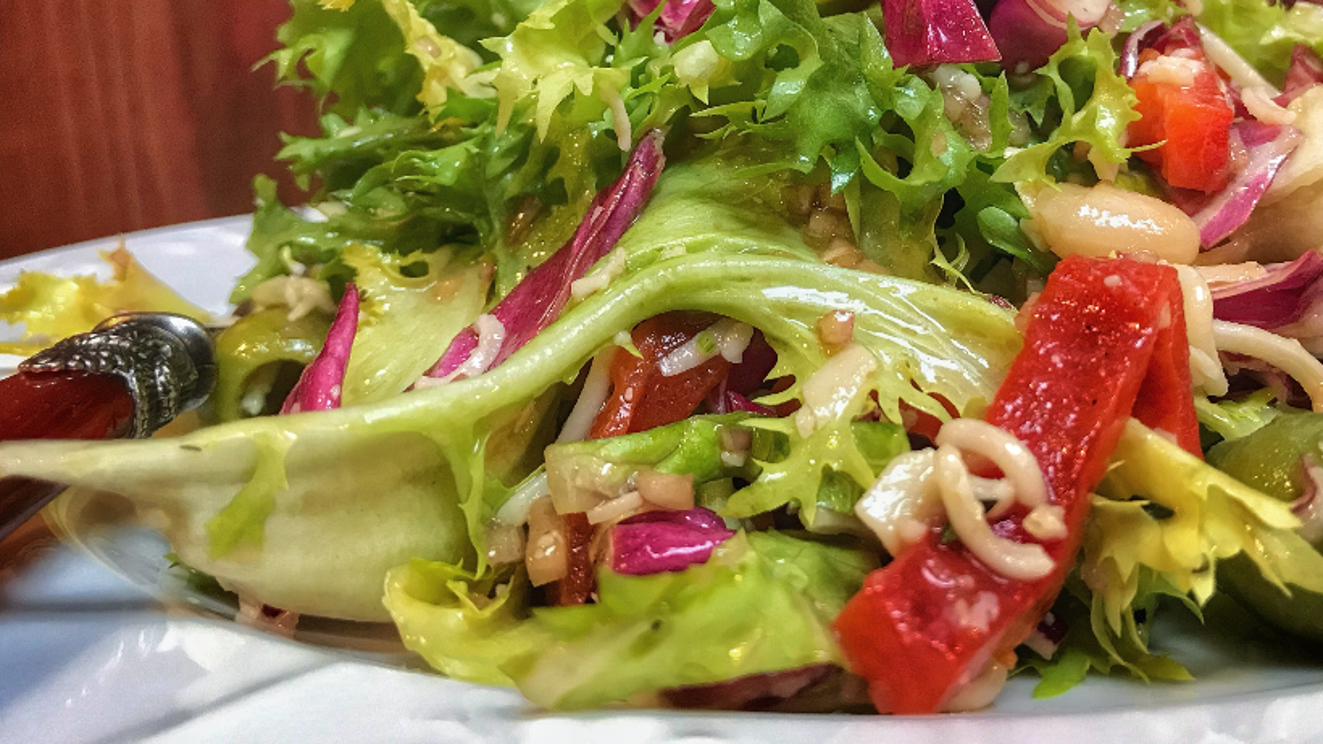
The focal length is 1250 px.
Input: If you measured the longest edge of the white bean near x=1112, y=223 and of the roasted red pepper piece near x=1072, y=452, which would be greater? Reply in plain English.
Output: The roasted red pepper piece is bigger in reality.
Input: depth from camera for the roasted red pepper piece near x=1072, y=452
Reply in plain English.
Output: About 3.7 inches from the camera.
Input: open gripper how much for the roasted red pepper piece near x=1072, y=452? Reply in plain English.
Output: Maybe 0.4 inches.
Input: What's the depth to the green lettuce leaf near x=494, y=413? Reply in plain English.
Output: It's 4.3 inches away.
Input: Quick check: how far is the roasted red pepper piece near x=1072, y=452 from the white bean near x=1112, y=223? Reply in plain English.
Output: Approximately 1.2 inches.
